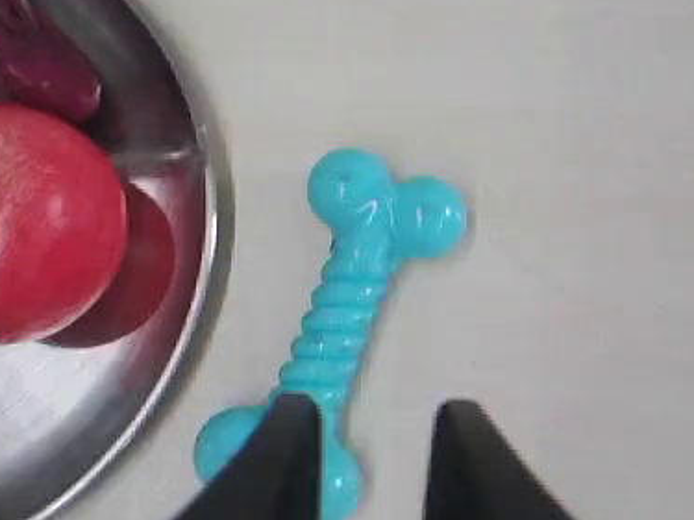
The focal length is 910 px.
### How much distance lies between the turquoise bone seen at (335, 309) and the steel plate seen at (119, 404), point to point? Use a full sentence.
distance from the turquoise bone seen at (335, 309) to the steel plate seen at (119, 404) is roughly 9 centimeters

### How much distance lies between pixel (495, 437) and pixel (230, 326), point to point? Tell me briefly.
distance from pixel (495, 437) to pixel (230, 326) is roughly 25 centimeters

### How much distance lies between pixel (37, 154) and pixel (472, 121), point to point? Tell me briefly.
distance from pixel (37, 154) to pixel (472, 121) is roughly 16 centimeters

